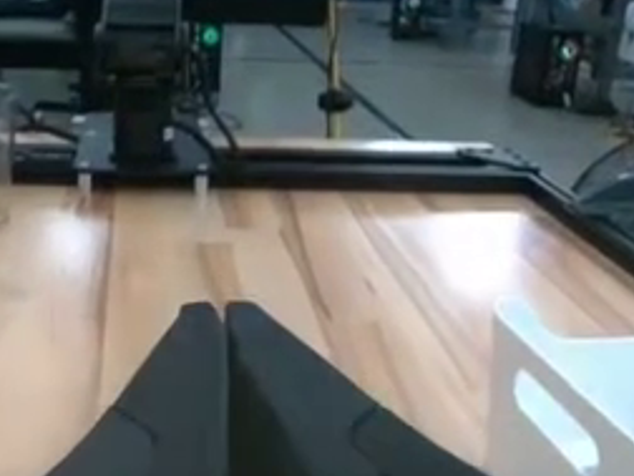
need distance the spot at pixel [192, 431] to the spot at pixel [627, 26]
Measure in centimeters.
575.1cm
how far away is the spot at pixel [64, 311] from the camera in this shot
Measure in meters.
0.508m
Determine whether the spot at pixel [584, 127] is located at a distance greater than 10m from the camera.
no
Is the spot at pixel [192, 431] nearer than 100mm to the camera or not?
yes
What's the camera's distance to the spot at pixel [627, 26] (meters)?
5.359m
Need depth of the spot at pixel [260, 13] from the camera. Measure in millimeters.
1265mm
